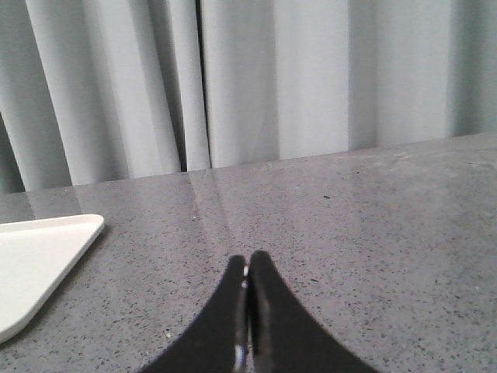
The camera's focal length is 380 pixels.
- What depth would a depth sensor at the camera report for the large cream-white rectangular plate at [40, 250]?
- Around 16.6 inches.
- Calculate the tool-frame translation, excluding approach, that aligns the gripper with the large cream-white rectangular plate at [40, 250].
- Left: 9.0 inches, down: 6.0 inches.
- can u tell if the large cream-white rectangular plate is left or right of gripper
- Left.
